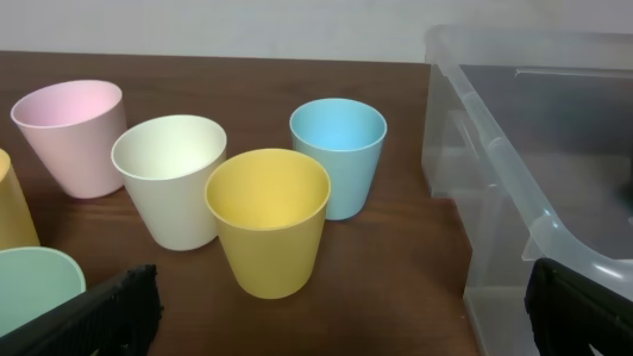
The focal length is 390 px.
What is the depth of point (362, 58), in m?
0.605
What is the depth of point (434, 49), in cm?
30.7
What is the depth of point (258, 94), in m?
0.508
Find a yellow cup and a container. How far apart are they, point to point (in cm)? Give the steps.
Yellow cup: at (268, 187), depth ≈ 27.9 cm
Container: at (543, 95), depth ≈ 37.6 cm
Difference in the image plane ≈ 26.3 cm
Depth difference = 37.6 - 27.9 = 9.7 cm
Straight-line distance = sqrt(difference in the image plane^2 + depth difference^2) = sqrt(26.3^2 + 9.7^2) = 28.0 cm
